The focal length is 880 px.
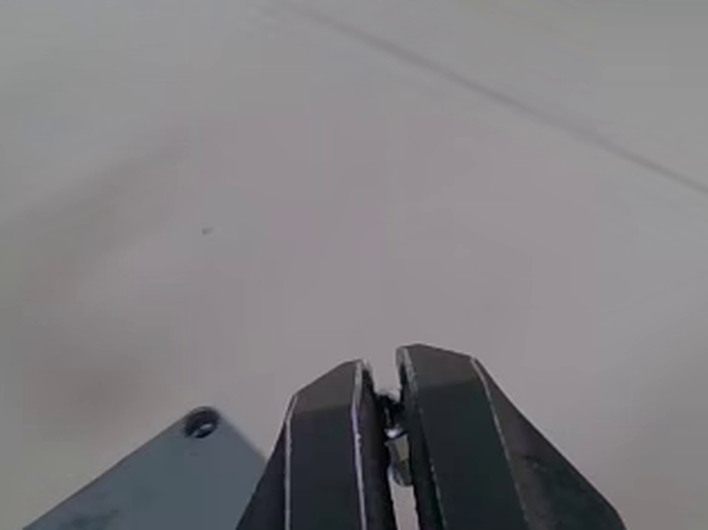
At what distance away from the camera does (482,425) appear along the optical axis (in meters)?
0.077

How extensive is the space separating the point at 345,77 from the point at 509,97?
7.6cm

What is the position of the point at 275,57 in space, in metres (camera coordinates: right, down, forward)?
(-0.037, -0.096, 0.421)

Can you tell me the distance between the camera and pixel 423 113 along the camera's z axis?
1.154ft

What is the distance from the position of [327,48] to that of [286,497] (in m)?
0.362

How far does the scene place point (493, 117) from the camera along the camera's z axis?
34.0 centimetres

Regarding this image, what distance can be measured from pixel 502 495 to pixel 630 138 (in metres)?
0.269

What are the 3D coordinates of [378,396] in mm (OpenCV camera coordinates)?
(3, 16, 107)

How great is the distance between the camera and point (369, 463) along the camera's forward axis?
0.076 m

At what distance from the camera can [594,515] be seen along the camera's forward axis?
0.068m

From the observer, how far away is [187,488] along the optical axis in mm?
134

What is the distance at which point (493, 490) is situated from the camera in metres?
0.068

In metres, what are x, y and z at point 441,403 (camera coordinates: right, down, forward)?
(0.008, 0.013, 0.081)

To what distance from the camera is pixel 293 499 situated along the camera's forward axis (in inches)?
2.83

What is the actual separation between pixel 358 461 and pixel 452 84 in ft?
1.007

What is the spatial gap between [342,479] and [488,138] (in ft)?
0.880

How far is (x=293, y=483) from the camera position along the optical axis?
7.4 cm
